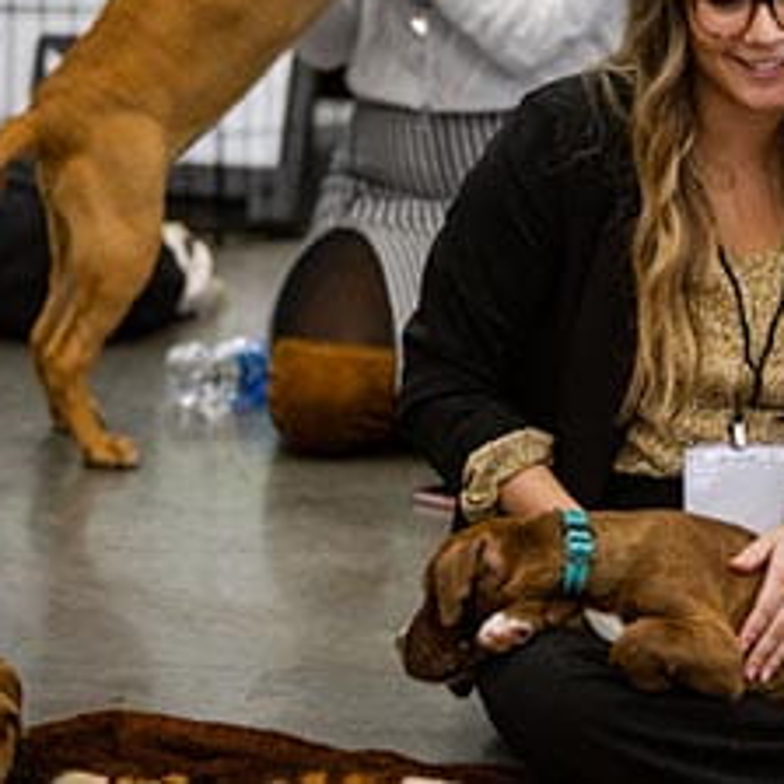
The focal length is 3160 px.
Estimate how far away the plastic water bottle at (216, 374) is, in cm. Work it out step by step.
Endpoints: (166, 379), (268, 379)
Actual size ≈ 15.8 cm
Size in pixels = 268 − 166 = 102 px
Depth = focal length × actual size ÷ size in pixels = 3160 × 15.8 ÷ 102 = 489.5 cm
